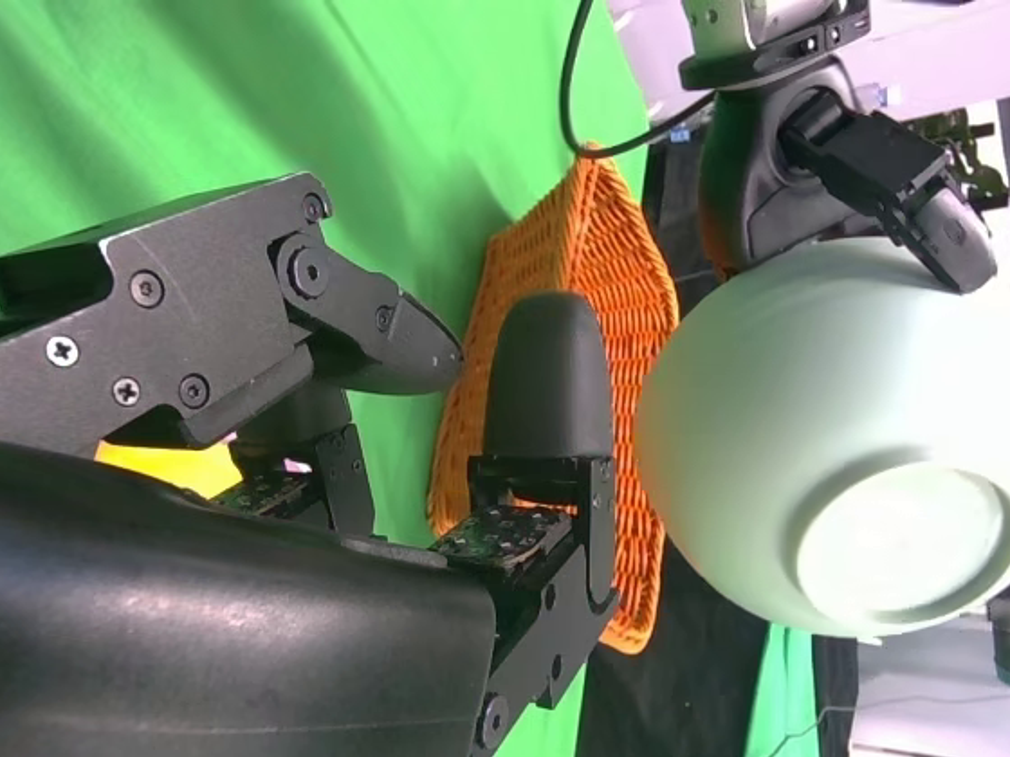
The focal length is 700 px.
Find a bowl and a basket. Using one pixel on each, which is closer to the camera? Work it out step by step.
Bowl: pixel (841, 460), depth ≈ 26.9 cm
Basket: pixel (630, 298), depth ≈ 55.0 cm
Comparison: 26.9 < 55.0
Closer to the camera: bowl
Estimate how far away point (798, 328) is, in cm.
28.8
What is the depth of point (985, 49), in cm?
228.1
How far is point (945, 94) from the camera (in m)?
2.452
